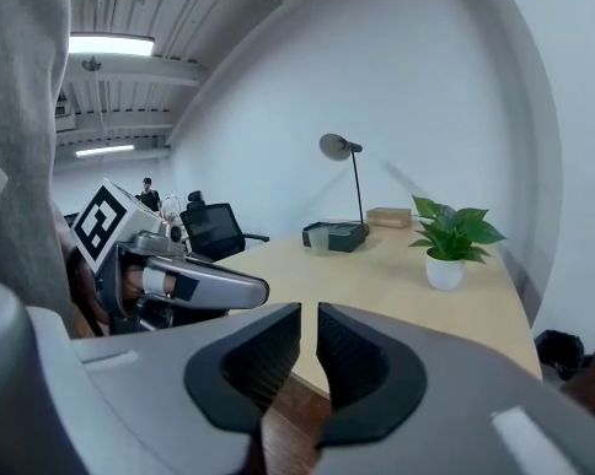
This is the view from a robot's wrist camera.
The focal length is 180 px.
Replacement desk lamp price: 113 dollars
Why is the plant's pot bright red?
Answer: It isn't red; the pot is white.
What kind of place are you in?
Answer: You are in an office-like room with white walls and ceiling lights.
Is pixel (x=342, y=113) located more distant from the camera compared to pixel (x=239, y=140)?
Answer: No
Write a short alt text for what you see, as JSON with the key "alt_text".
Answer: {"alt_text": "Wide-angle view past gripper jaws of a desk with a lamp, a potted plant and a dark tray, with an office chair behind"}
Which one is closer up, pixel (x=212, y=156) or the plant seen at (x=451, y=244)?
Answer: The plant seen at (x=451, y=244)
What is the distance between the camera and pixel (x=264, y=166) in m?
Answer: 1.57 metres
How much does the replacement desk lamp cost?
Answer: The replacement desk lamp costs 113 dollars.
